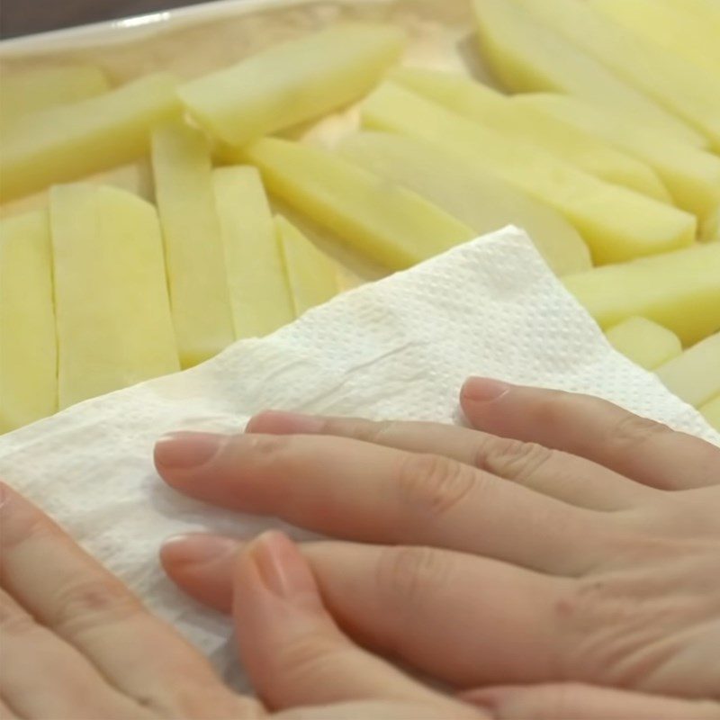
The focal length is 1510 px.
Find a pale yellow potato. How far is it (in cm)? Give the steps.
Pixel: (540, 179)
Edges: (370, 95), (686, 244)
Span in the image = sqrt((686 - 370)**2 + (244 - 95)**2) = 349 px
Real span ~ 7.0 cm
Distance = focal length * real span / span in the image = 1510 * 7.0 / 349 = 30.3 cm
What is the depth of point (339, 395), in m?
0.23
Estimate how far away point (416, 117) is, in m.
0.32
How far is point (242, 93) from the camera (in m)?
0.31
